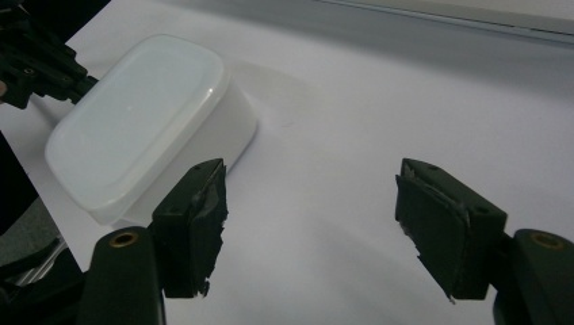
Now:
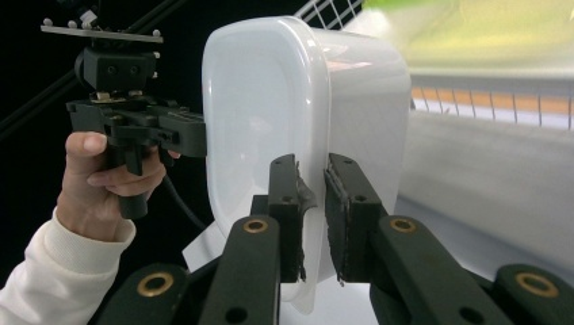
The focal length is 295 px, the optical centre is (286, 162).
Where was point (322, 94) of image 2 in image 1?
moved
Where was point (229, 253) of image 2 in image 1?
on the gripper
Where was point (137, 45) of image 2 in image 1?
out of view
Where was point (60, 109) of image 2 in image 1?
out of view
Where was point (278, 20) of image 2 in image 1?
moved
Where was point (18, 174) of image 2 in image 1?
out of view
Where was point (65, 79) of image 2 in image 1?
out of view
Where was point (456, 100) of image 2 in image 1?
out of view
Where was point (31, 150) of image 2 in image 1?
out of view
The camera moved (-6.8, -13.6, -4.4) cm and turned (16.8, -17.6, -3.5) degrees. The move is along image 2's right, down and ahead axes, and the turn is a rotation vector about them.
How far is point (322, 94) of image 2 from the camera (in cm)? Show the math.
Same point in image 1: it moved, so can't triangulate
Estimated depth ≈ 9.1 cm
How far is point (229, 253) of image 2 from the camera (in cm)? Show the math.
Same point in image 1: it moves with the camera, so can't triangulate
Estimated depth ≈ 5.8 cm
